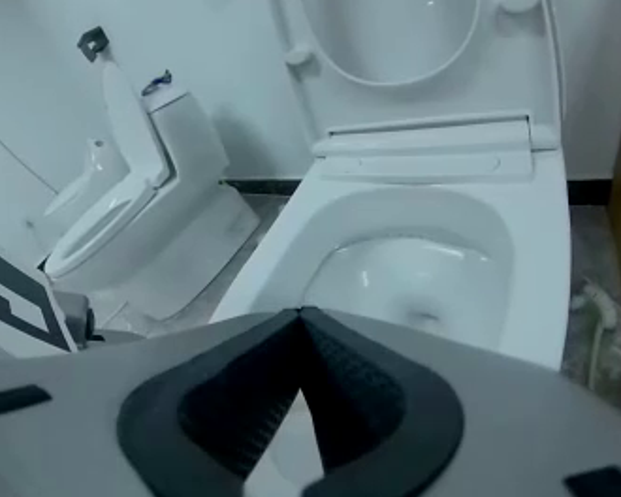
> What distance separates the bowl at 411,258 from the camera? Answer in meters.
roughly 0.464 m
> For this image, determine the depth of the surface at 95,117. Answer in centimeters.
roughly 167.7 cm
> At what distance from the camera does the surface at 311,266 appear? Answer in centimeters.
roughly 42.5 cm
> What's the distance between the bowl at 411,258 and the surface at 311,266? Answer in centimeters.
roughly 16.8 cm
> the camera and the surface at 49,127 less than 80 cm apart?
no
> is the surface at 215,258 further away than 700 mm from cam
yes
